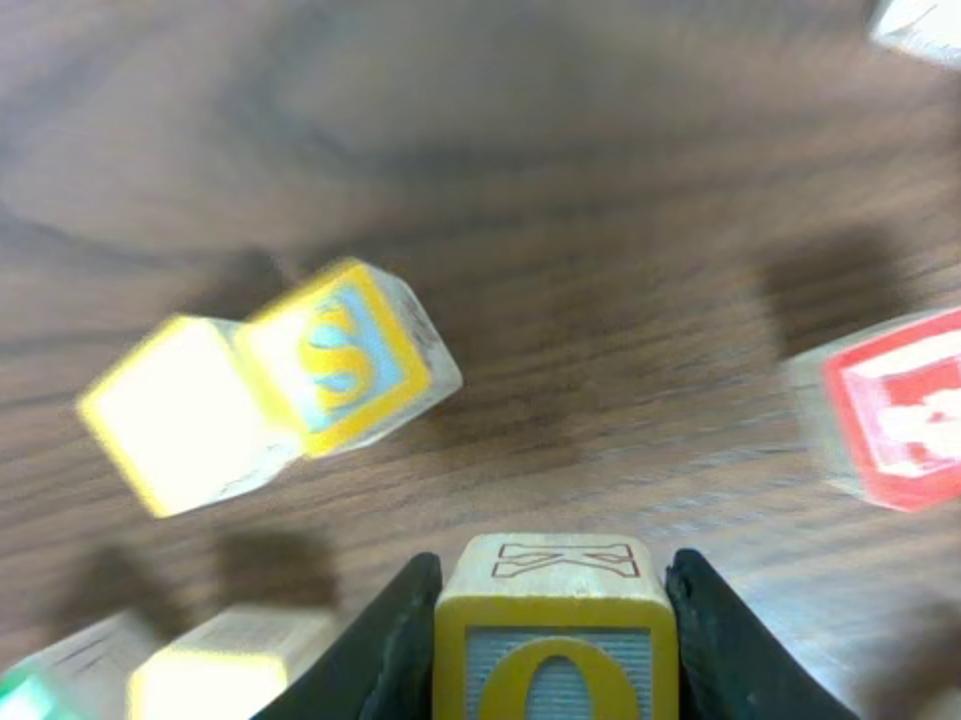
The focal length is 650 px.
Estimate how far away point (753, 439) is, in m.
0.15
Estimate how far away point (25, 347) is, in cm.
17.0
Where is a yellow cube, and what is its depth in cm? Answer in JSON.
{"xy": [345, 349], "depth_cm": 12.9}
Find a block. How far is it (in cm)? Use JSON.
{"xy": [553, 609], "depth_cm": 7.3}
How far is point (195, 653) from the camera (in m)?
0.13
